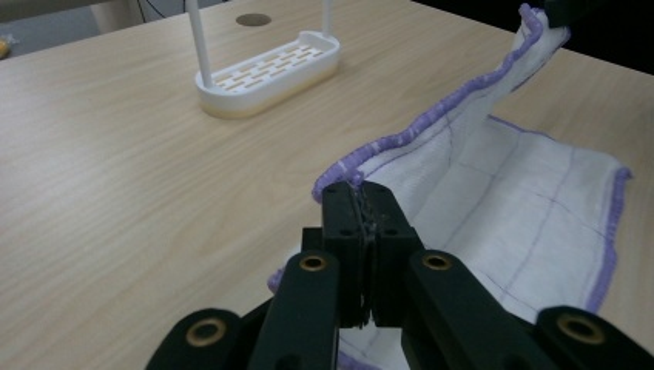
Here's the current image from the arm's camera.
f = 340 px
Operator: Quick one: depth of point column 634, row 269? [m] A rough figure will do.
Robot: 0.21 meters
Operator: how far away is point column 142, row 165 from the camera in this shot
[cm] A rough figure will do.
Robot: 25 centimeters
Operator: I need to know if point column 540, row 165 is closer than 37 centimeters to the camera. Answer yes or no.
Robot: yes
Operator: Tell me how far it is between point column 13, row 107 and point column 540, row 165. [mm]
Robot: 461 millimeters
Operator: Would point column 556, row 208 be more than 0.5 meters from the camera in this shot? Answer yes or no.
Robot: no
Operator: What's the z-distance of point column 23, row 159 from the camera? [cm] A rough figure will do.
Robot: 25 centimeters
